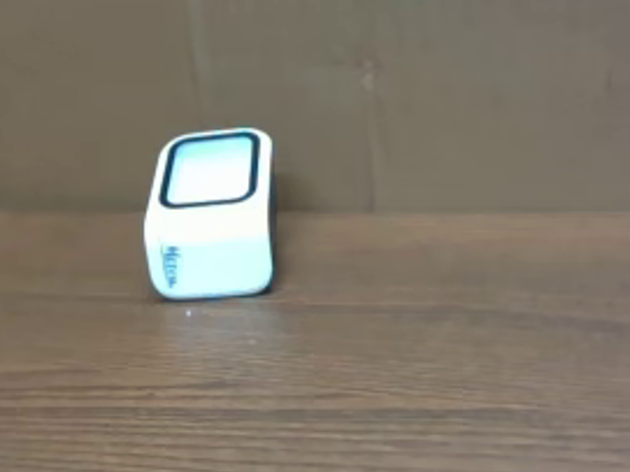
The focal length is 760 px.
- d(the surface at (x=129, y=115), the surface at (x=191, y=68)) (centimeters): 8.2
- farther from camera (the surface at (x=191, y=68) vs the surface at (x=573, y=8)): surface at (x=191, y=68)
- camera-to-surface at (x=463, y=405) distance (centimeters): 40.5
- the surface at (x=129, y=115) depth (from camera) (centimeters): 68.9
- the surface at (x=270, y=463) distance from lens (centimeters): 37.6
